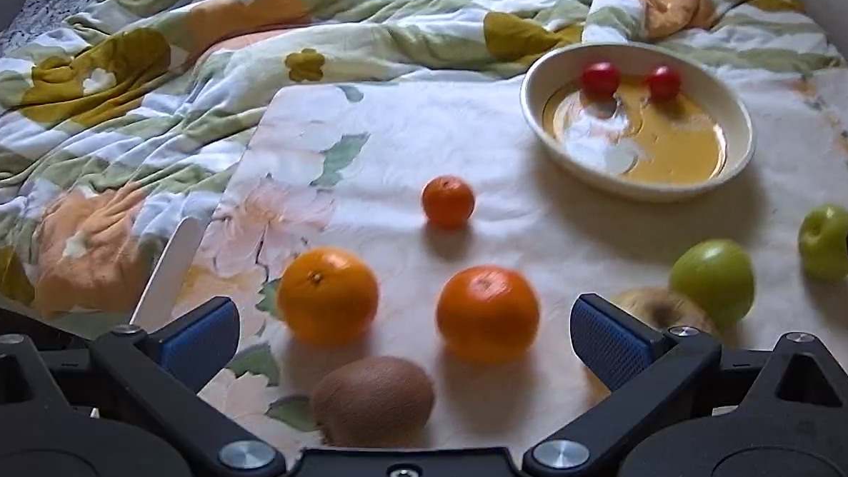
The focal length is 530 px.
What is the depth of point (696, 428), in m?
0.061
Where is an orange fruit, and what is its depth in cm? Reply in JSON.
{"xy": [485, 308], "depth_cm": 26.9}
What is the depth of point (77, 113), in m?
0.830
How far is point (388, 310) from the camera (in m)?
0.320
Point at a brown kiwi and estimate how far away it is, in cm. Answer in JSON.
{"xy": [378, 401], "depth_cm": 23.9}
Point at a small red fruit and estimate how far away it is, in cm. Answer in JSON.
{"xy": [601, 79], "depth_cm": 43.8}
